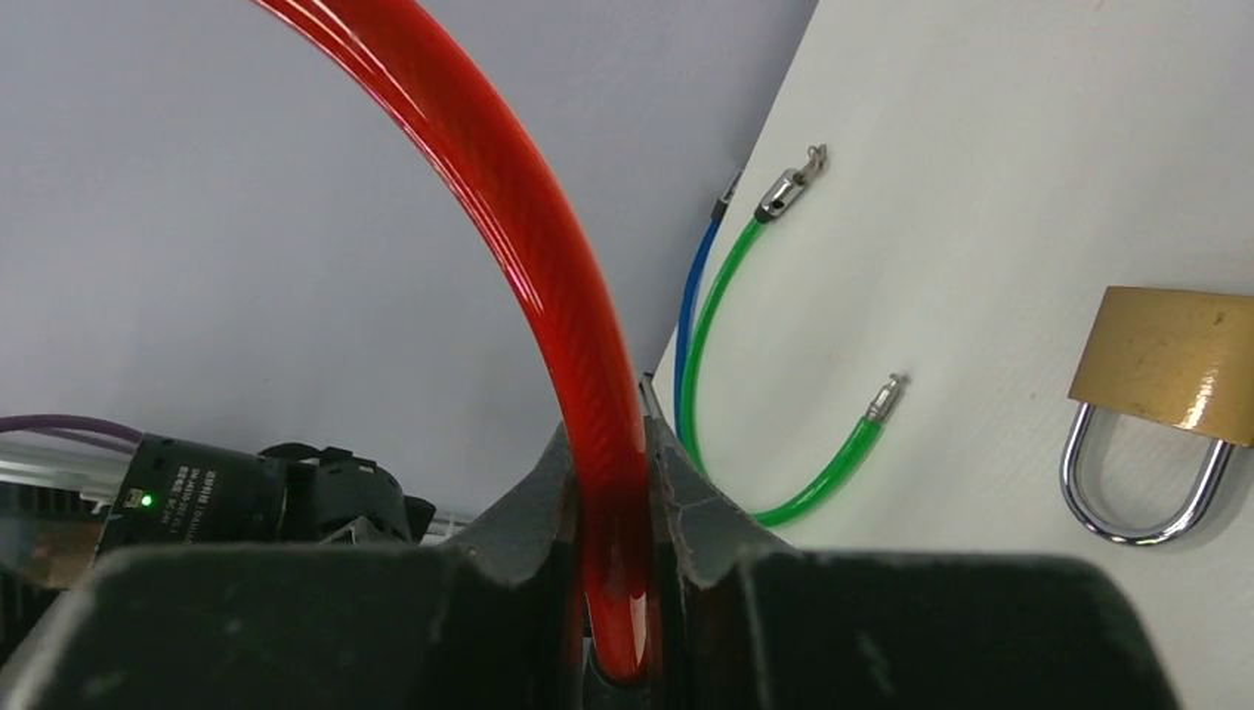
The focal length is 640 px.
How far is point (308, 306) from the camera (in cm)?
70.4
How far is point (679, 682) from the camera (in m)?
0.064
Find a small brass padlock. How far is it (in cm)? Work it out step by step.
Pixel: (1164, 370)
Opposite edges: (1148, 543), (1173, 290)
Apparent span = sqrt((1173 - 1148)**2 + (543 - 290)**2) = 254 px
Actual span ~ 9.6 cm
Distance = focal length * actual span / apparent span = 640 * 9.6 / 254 = 24.2 cm
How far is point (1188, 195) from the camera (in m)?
0.258
